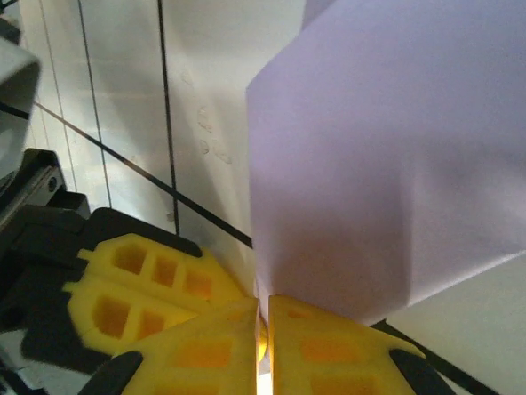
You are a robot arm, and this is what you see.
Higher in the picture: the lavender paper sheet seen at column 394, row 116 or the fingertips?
In the picture, the lavender paper sheet seen at column 394, row 116 appears higher than the fingertips.
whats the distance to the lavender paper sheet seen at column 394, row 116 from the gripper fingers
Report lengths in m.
It's 0.060m.
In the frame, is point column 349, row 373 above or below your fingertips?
In the frame, point column 349, row 373 is below the fingertips.
